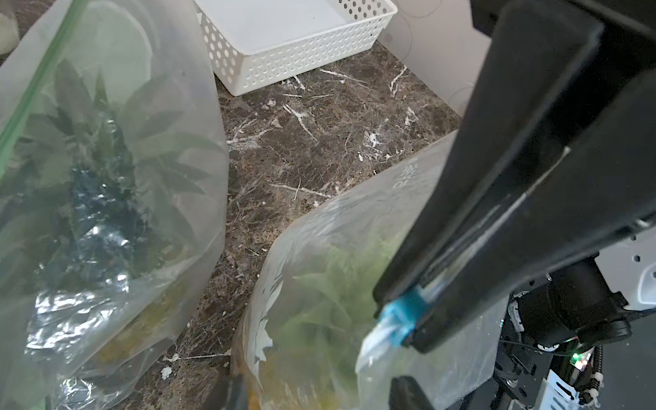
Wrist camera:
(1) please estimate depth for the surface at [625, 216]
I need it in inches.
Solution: 3.1 inches
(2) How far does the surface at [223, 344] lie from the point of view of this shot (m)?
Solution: 0.386 meters
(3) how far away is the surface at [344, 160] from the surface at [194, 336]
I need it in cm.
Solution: 29.1 centimeters
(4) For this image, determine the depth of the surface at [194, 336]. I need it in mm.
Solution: 378 millimeters
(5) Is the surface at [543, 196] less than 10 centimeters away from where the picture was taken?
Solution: yes
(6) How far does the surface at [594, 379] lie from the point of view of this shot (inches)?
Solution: 20.5 inches
